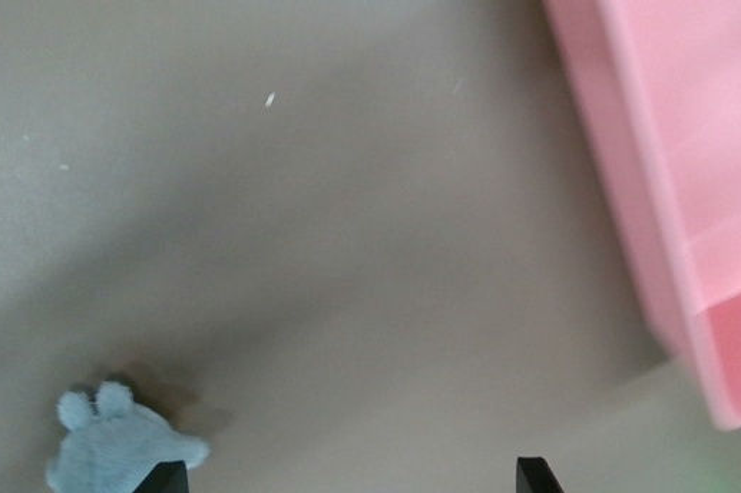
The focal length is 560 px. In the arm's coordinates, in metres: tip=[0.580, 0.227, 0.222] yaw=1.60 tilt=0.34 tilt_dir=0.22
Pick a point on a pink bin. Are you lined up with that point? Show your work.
Pink bin: pixel (700, 27)
Going straight down, the gripper lands at: (346, 211)
Error right in the picture: about 0.218 m
Error up in the picture: about 0.109 m
Picture right, in the arm's axes = (cos(yaw), sin(yaw)) = (cos(1.60), sin(1.60)) = (-0.029, 1.000)
Picture up, in the arm's axes = (-sin(yaw), cos(yaw)) = (-1.000, -0.029)
Move = error right * picture right + error up * picture up = 0.218 * (-0.029, 1.000) + 0.109 * (-1.000, -0.029) = (-0.115, 0.215) m
Goal = tip + move = (0.580, 0.227) + (-0.115, 0.215) = (0.465, 0.442) m
Length of the move = sqrt((-0.115)^2 + 0.215^2) = 0.244 m
Lined up (within 0.02 m)? 0.244 >= 0.02, so no
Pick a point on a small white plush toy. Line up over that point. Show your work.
Small white plush toy: pixel (118, 439)
Going straight down, the gripper lands at: (346, 211)
Error right in the picture: about -0.176 m
Error up in the picture: about -0.165 m
Picture right, in the arm's axes = (cos(yaw), sin(yaw)) = (cos(1.60), sin(1.60)) = (-0.029, 1.000)
Picture up, in the arm's axes = (-sin(yaw), cos(yaw)) = (-1.000, -0.029)
Move = error right * picture right + error up * picture up = -0.176 * (-0.029, 1.000) + (-0.165) * (-1.000, -0.029) = (0.170, -0.171) m
Goal = tip + move = (0.580, 0.227) + (0.170, -0.171) = (0.750, 0.056) m
Length of the move = sqrt(0.170^2 + (-0.171)^2) = 0.241 m
Lined up before the move (within 0.02 m)? 0.241 >= 0.02, so no
